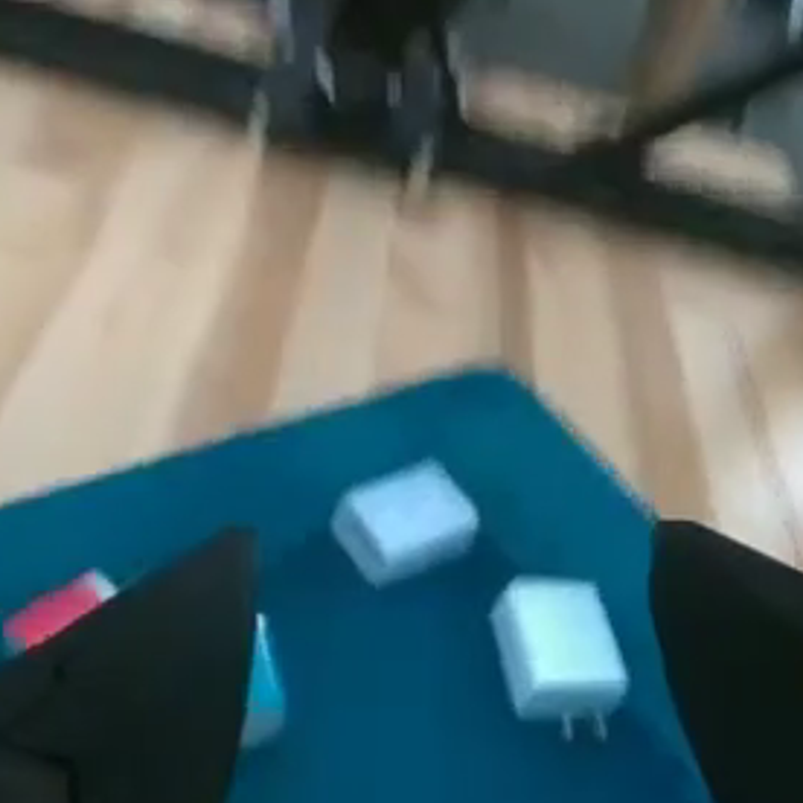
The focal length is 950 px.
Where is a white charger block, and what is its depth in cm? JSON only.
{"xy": [405, 525], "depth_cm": 37.8}
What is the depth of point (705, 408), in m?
0.532
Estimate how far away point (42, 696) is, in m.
0.066
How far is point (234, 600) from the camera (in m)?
0.091
